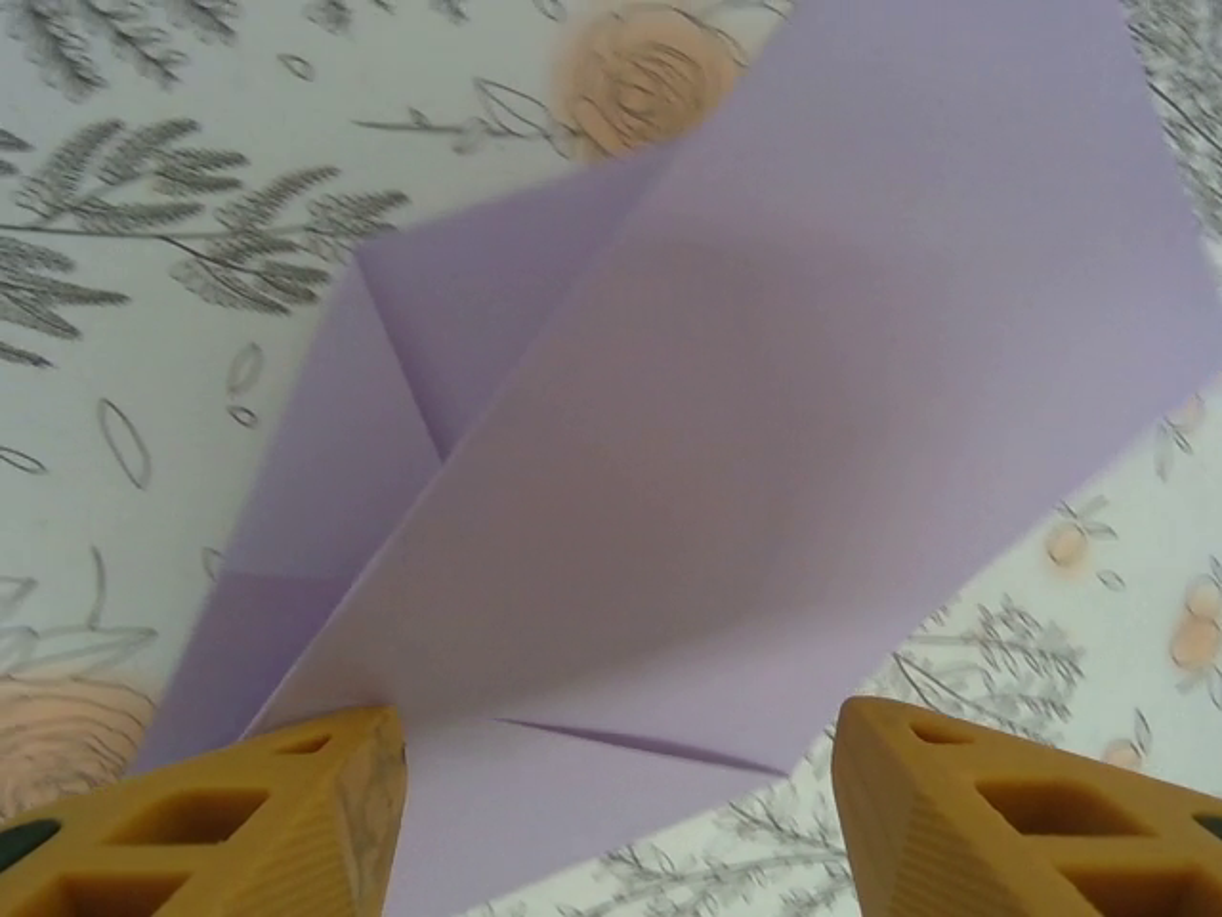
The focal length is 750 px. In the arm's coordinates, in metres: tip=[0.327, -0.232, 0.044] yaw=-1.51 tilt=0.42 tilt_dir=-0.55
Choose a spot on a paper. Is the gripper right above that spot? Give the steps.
Paper: at (892, 300)
Going straight down, the gripper lands at: (581, 672)
Error right in the picture ≈ 0.049 m
Error up in the picture ≈ 0.056 m
Picture right, in the arm's axes = (cos(yaw), sin(yaw)) = (cos(-1.51), sin(-1.51)) = (0.061, -0.998)
Picture up, in the arm's axes = (-sin(yaw), cos(yaw)) = (0.998, 0.061)
Move = error right × picture right + error up × picture up = 0.049 × (0.061, -0.998) + 0.056 × (0.998, 0.061) = (0.059, -0.045) m
Goal = tip + move = (0.327, -0.232) + (0.059, -0.045) = (0.386, -0.277) m
Length of the move = √(0.059² + (-0.045)²) = 0.074 m
Lined up (within 0.02 m)? 0.074 ≥ 0.02, so no
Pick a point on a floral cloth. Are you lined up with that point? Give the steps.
Floral cloth: at (201, 151)
Going straight down, the gripper lands at: (581, 672)
Error right in the picture ≈ -0.051 m
Error up in the picture ≈ 0.078 m
Picture right, in the arm's axes = (cos(yaw), sin(yaw)) = (cos(-1.51), sin(-1.51)) = (0.061, -0.998)
Picture up, in the arm's axes = (-sin(yaw), cos(yaw)) = (0.998, 0.061)
Move = error right × picture right + error up × picture up = -0.051 × (0.061, -0.998) + 0.078 × (0.998, 0.061) = (0.075, 0.056) m
Goal = tip + move = (0.327, -0.232) + (0.075, 0.056) = (0.402, -0.176) m
Length of the move = √(0.075² + 0.056²) = 0.094 m
Lined up (within 0.02 m)? 0.094 ≥ 0.02, so no
